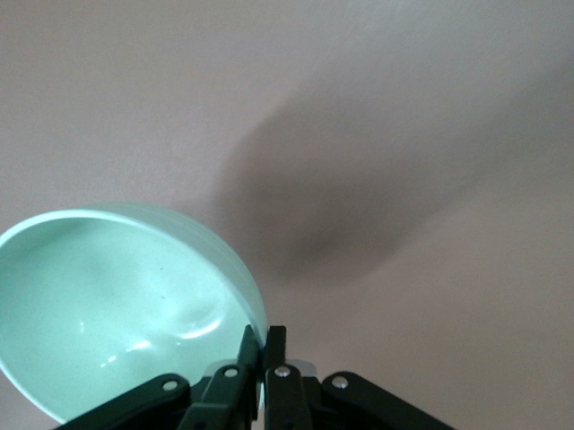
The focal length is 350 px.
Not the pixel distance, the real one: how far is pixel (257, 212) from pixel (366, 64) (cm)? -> About 12.9 centimeters.
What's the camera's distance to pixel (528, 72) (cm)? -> Maybe 21.5 centimeters.
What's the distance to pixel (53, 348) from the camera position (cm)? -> Estimated at 16.9 centimeters.
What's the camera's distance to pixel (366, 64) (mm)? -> Pixel (366, 64) sits about 226 millimeters away.
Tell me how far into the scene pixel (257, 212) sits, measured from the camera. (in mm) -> The depth is 269 millimeters.
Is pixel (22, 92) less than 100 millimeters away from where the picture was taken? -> no
